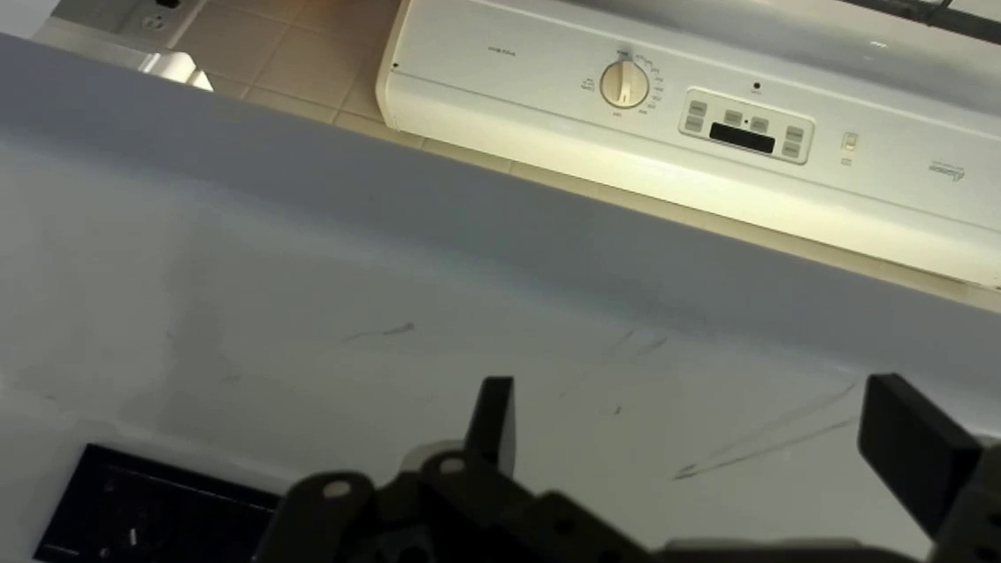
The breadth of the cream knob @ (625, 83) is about 5.7 cm.
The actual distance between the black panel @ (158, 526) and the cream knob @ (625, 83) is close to 61.6 cm.
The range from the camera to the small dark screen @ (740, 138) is 72.5 cm.
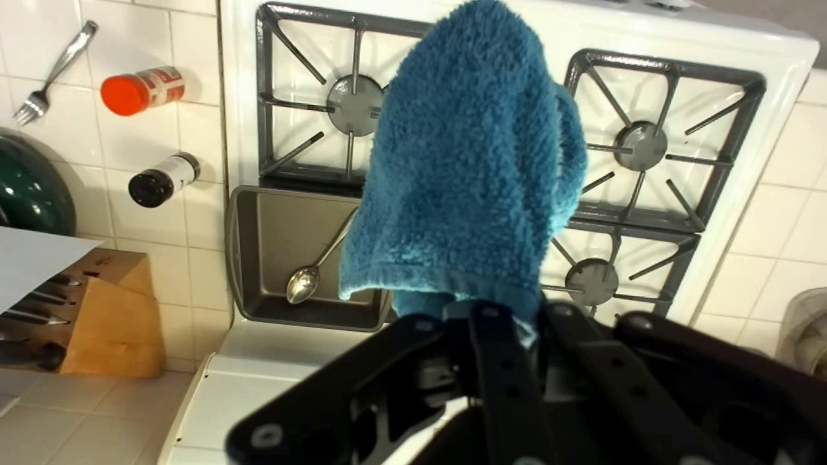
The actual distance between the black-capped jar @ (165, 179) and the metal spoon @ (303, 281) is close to 23.9 cm.
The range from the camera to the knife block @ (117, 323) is 66.8 cm.
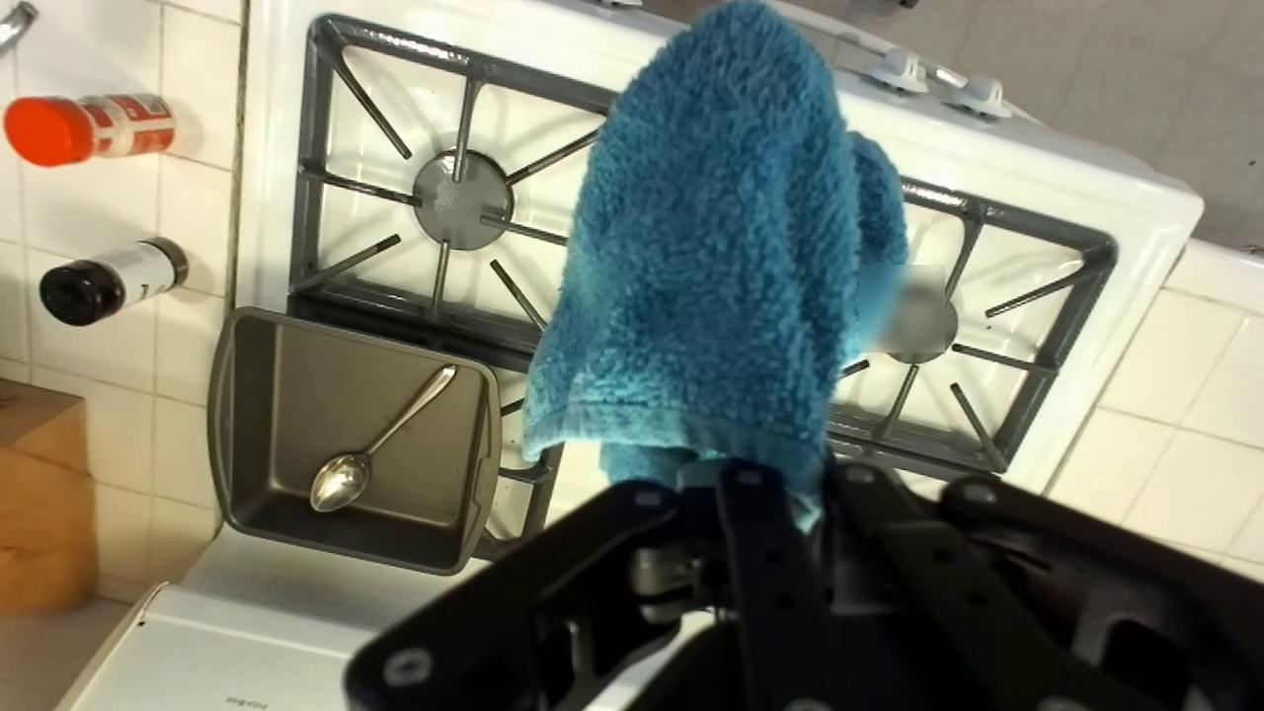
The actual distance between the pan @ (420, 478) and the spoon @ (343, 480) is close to 6.7 cm.
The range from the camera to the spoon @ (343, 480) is 65.8 cm.
